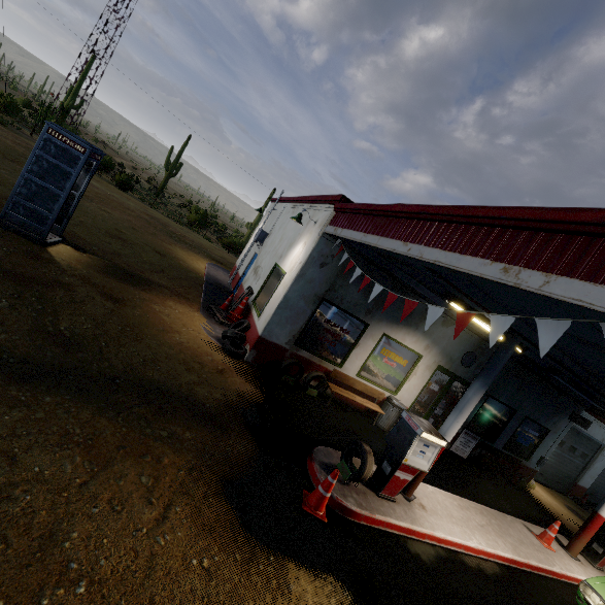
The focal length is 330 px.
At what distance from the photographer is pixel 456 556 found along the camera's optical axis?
20.1 ft

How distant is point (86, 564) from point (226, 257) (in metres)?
24.1

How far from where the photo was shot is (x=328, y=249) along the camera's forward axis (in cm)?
869

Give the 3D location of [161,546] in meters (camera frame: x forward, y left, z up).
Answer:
(3.35, 1.40, -2.43)

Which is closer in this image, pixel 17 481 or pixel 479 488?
pixel 17 481

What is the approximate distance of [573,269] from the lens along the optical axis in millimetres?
2668

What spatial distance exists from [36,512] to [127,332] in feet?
13.6

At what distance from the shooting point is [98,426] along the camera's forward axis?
4247 millimetres

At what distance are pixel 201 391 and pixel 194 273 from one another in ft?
30.6

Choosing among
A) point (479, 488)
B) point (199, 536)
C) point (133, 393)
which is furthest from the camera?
point (479, 488)

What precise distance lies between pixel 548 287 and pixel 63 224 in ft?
34.8

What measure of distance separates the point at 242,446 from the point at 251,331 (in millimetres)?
4395

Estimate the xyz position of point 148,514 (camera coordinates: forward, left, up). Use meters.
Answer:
(3.59, 1.64, -2.26)

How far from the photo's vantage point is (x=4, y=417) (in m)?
3.66

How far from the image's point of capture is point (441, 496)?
7.64 meters

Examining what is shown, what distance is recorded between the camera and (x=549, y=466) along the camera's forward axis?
1560 cm

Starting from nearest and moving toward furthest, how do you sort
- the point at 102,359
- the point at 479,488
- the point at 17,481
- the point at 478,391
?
the point at 17,481
the point at 102,359
the point at 478,391
the point at 479,488

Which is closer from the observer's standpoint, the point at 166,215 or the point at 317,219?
the point at 317,219

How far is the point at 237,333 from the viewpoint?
9.05 m

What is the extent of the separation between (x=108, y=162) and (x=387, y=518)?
39.2 meters

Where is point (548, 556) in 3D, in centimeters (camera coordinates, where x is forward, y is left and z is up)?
(798, -599, -615)

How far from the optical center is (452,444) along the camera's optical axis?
12.0m

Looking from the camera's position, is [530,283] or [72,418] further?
[72,418]
